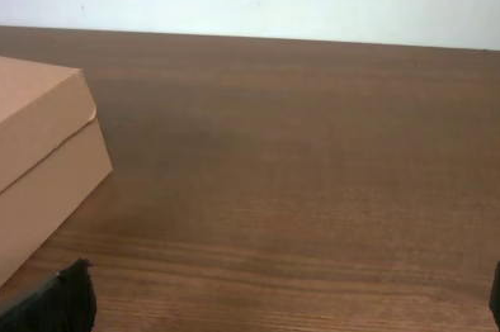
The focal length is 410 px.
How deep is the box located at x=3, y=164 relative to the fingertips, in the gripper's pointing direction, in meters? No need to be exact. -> About 0.15 m along the axis.
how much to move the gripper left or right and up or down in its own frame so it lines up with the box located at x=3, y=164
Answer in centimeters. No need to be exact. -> It's 18 cm left and 5 cm down in the gripper's frame.
